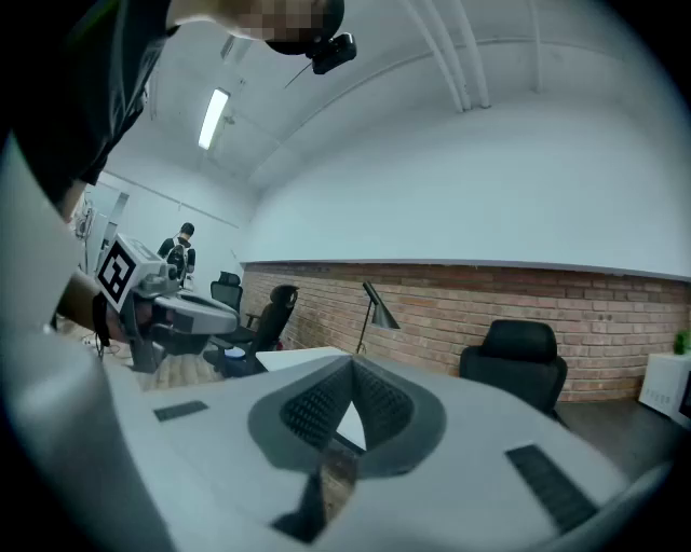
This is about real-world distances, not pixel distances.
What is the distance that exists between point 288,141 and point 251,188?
182.8cm

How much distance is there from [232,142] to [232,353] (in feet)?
10.926

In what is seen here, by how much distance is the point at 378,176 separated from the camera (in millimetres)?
1202

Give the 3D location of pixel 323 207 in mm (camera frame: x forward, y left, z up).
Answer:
(1566, 267, 694)

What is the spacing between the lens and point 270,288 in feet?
7.038

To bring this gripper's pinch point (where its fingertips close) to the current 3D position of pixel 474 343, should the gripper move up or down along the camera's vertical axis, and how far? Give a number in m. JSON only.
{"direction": "down", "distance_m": 0.295}

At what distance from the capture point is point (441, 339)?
79.8 centimetres

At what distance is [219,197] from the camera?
275.1cm

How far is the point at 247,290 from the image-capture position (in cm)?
273.1

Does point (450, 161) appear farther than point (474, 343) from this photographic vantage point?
Yes

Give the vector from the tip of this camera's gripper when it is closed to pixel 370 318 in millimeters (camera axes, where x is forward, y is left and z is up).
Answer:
(989, -152, -240)

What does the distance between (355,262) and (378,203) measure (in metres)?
0.472

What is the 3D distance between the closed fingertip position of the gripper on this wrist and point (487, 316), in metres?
0.930

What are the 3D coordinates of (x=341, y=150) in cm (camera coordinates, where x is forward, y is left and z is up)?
(168.0, 9.7, 151.4)

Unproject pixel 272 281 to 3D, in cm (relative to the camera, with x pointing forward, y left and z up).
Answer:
(214.6, 107.3, -8.2)

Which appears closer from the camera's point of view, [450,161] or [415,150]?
[450,161]

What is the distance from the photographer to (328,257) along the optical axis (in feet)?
4.330

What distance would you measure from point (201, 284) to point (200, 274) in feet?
0.632

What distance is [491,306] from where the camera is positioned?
26.73 inches

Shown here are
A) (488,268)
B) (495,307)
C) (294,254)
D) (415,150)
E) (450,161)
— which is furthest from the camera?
(294,254)

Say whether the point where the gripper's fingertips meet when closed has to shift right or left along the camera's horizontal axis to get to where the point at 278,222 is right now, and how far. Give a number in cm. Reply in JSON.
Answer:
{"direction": "left", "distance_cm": 104.4}

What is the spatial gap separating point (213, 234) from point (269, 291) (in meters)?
2.079

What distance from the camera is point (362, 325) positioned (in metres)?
1.125

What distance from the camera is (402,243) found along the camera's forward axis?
0.943 m

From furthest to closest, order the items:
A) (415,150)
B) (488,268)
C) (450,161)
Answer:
(415,150) > (450,161) > (488,268)

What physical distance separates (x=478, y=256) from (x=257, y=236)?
3128 mm

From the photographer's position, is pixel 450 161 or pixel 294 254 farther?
pixel 294 254
